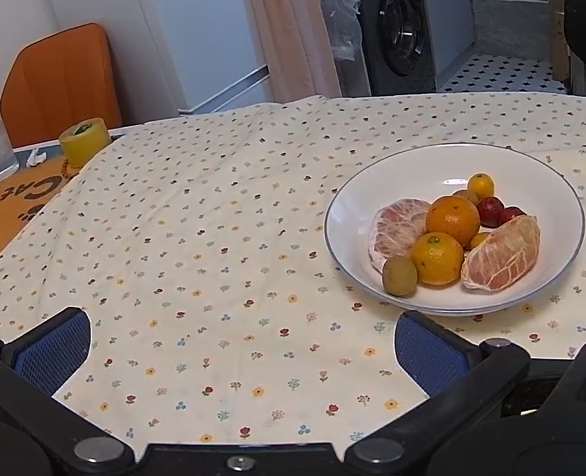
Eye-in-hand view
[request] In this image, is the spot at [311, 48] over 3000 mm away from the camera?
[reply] No.
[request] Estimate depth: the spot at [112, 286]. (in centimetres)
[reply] Estimated at 42.8 cm.
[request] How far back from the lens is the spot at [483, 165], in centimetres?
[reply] Looks like 40.7 cm.
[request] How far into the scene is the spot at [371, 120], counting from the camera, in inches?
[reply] I'd estimate 23.1 in.
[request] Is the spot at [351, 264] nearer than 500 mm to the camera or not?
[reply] Yes.
